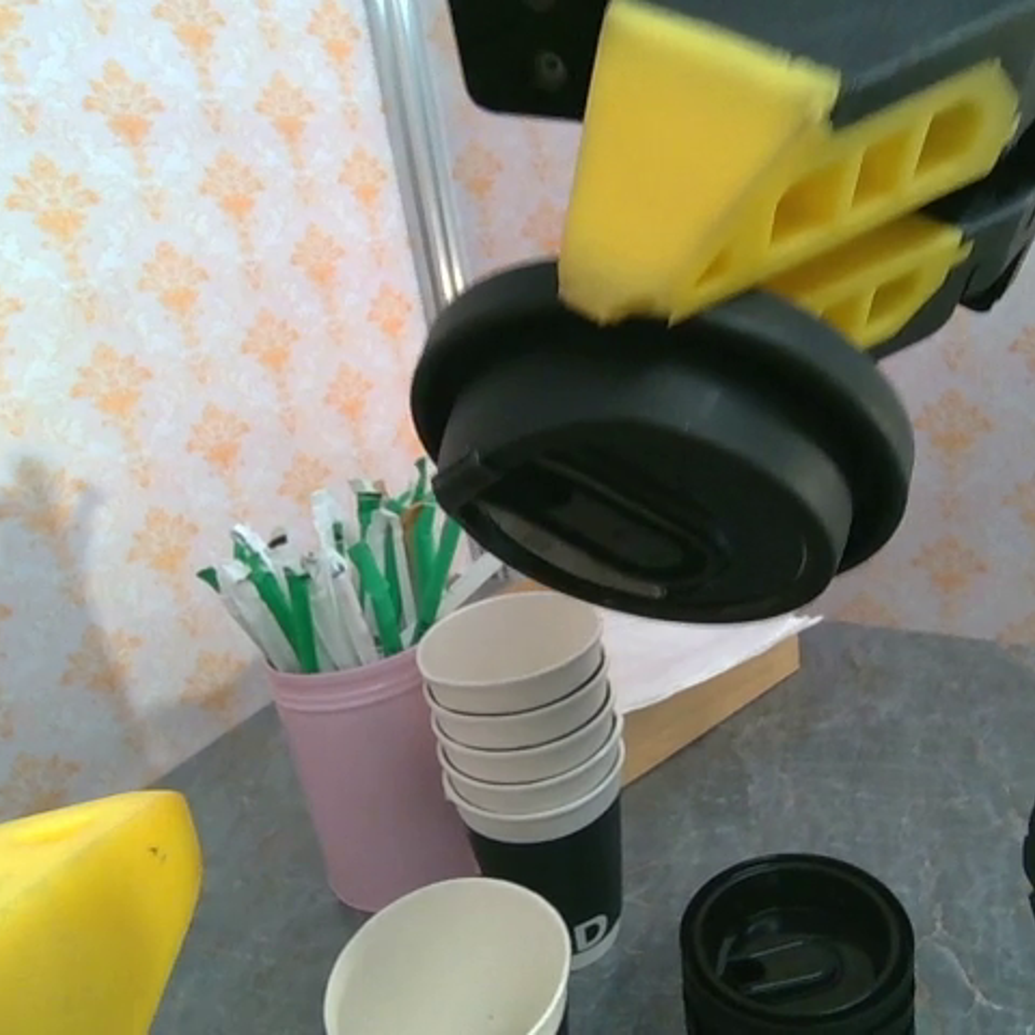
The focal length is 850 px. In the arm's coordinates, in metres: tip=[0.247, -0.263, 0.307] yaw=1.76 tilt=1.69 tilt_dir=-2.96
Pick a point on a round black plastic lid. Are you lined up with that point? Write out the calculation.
Round black plastic lid: pixel (658, 462)
Where the gripper would land if lowered vertically: below the picture
Gap right in the picture ≈ 0.012 m
Gap up in the picture ≈ 0.040 m
Picture right, in the arm's axes = (cos(yaw), sin(yaw)) = (cos(1.76), sin(1.76)) = (-0.188, 0.982)
Picture up, in the arm's axes = (-sin(yaw), cos(yaw)) = (-0.982, -0.188)
Move = gap right × picture right + gap up × picture up = 0.012 × (-0.188, 0.982) + 0.040 × (-0.982, -0.188) = (-0.042, 0.004) m
Target = tip + move = (0.247, -0.263) + (-0.042, 0.004) = (0.205, -0.259) m
Distance to move = √((-0.042)² + 0.004²) = 0.042 m
Lined up (within 0.02 m)? 0.042 ≥ 0.02, so no
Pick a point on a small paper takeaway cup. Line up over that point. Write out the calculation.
Small paper takeaway cup: pixel (447, 982)
Where the gripper would land if lowered vertically: below the picture
Gap right in the picture ≈ -0.086 m
Gap up in the picture ≈ 0.169 m
Picture right, in the arm's axes = (cos(yaw), sin(yaw)) = (cos(1.76), sin(1.76)) = (-0.188, 0.982)
Picture up, in the arm's axes = (-sin(yaw), cos(yaw)) = (-0.982, -0.188)
Move = gap right × picture right + gap up × picture up = -0.086 × (-0.188, 0.982) + 0.169 × (-0.982, -0.188) = (-0.150, -0.116) m
Target = tip + move = (0.247, -0.263) + (-0.150, -0.116) = (0.097, -0.379) m
Distance to move = √((-0.150)² + (-0.116)²) = 0.190 m
Lined up already (within 0.02 m)? 0.190 ≥ 0.02, so no
